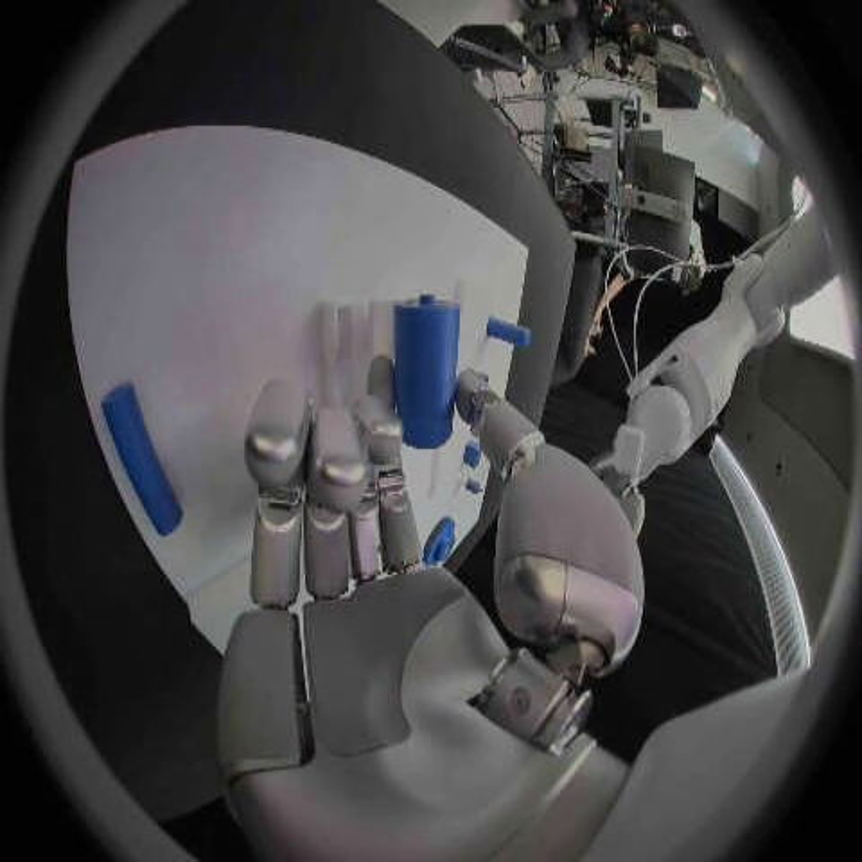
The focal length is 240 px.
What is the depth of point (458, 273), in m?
0.17
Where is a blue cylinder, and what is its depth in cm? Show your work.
Location: (426, 331)
Opposite edges: (395, 371), (455, 371)
Size in pixels = 455 - 395 = 60 px
Actual size ≈ 2.9 cm
Distance = focal length · actual size / size in pixels = 240 · 2.9 / 60 = 11.6 cm
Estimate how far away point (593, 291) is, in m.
1.10
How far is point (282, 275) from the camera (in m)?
0.09
